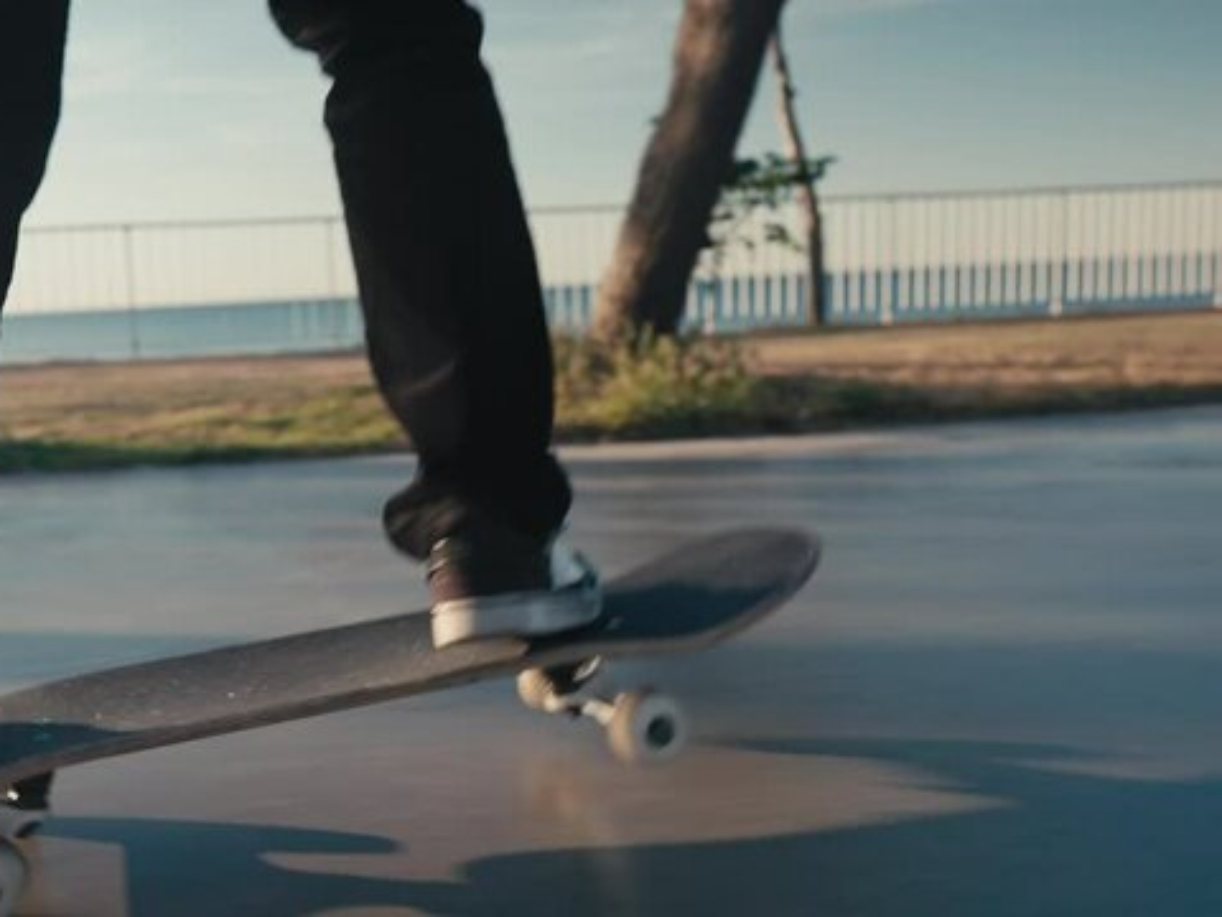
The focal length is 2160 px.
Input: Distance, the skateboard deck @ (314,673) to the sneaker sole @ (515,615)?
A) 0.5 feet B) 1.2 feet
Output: A
